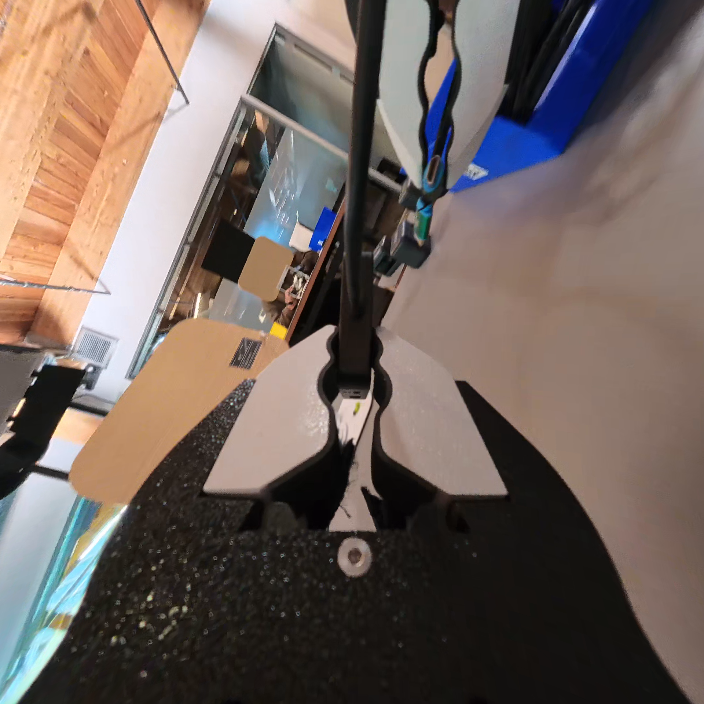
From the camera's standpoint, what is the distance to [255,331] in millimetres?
602

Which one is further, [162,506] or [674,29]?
[674,29]

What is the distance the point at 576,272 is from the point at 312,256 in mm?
2279

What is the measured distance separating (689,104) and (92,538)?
6574mm

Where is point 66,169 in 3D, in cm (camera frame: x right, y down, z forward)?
(-284.2, -181.8, 294.4)

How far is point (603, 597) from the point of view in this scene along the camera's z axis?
0.05 meters

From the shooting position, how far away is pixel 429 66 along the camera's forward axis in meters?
3.95

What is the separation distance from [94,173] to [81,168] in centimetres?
15.6

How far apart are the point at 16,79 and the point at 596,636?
3.73 m

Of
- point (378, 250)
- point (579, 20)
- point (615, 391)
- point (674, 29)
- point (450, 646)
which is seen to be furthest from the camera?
point (378, 250)

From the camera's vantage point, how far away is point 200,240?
377.2cm

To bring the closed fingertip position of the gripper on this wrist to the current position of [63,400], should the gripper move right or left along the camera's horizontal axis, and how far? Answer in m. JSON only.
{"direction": "left", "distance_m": 0.643}

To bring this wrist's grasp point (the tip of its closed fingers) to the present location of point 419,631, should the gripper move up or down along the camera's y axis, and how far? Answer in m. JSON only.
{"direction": "down", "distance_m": 0.049}

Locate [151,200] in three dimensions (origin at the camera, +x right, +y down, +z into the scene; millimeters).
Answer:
(-2351, -1775, 3466)

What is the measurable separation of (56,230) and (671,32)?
455.9 centimetres

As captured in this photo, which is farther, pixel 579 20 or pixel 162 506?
pixel 579 20

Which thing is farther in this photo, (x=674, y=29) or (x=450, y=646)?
(x=674, y=29)

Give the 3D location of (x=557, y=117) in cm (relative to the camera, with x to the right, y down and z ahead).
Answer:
(18.6, -21.2, 26.7)

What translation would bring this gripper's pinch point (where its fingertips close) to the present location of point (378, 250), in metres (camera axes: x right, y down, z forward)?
(0.058, -0.216, 0.513)

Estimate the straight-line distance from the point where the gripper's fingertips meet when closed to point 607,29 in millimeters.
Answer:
347

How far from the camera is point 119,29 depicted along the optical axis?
9.383ft

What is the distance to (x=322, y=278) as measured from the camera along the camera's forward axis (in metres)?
1.90

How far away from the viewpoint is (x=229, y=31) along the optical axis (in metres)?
3.44

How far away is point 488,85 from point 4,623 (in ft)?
21.09

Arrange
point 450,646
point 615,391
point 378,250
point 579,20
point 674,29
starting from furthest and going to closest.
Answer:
1. point 378,250
2. point 579,20
3. point 674,29
4. point 615,391
5. point 450,646

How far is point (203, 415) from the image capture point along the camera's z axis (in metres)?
0.49

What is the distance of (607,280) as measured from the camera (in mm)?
194
